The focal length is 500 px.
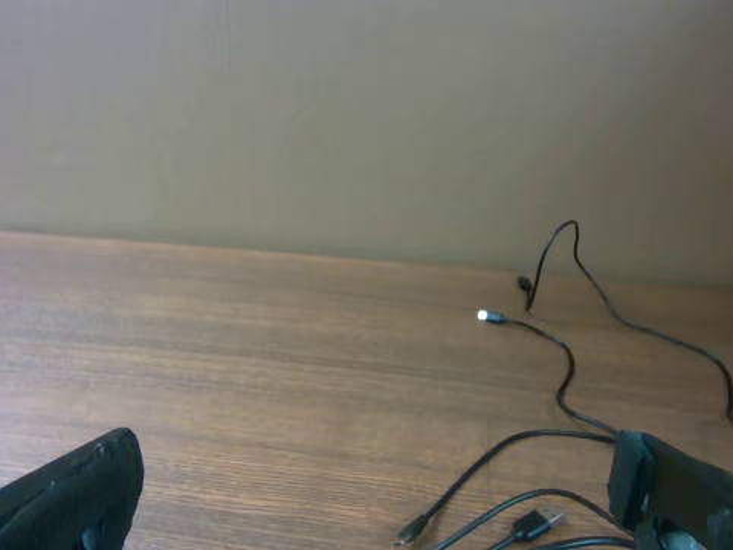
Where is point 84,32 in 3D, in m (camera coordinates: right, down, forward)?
(-0.317, -0.273, 0.565)

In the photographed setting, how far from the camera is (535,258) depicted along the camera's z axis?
24.43 inches

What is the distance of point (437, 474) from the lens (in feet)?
1.064

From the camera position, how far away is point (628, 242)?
59.8cm

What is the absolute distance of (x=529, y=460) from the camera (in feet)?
1.106

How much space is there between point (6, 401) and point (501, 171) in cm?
52.1

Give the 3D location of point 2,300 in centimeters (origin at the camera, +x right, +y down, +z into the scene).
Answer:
(-36.8, 2.5, 51.1)

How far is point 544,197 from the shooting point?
1.924ft

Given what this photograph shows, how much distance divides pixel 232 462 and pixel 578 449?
0.787ft

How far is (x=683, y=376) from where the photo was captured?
0.428 m

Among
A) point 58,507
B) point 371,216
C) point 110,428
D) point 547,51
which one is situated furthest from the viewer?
point 371,216

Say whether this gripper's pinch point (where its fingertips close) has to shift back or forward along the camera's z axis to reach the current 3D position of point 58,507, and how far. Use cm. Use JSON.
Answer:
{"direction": "back", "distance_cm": 2.2}

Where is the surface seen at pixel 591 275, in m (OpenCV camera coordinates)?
(0.286, 0.001, 0.616)

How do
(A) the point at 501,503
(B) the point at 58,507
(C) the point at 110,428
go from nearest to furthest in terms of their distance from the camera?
(B) the point at 58,507 → (A) the point at 501,503 → (C) the point at 110,428

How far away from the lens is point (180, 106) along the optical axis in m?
0.588

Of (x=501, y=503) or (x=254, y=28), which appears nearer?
(x=501, y=503)

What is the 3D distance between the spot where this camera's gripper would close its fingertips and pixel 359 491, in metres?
0.239

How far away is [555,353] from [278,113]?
1.315 feet

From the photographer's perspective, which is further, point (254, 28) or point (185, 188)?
point (185, 188)

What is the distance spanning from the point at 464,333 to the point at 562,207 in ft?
0.741

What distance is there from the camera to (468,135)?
0.566m

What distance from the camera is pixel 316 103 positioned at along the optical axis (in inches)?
22.42

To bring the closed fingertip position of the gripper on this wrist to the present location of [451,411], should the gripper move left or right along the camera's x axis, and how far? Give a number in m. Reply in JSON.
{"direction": "right", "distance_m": 0.062}

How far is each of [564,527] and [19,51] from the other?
723 mm

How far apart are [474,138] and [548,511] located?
404 millimetres

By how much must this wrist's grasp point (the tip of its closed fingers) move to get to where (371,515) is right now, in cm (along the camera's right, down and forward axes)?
(0.0, 10.9, 20.1)

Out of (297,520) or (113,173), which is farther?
(113,173)
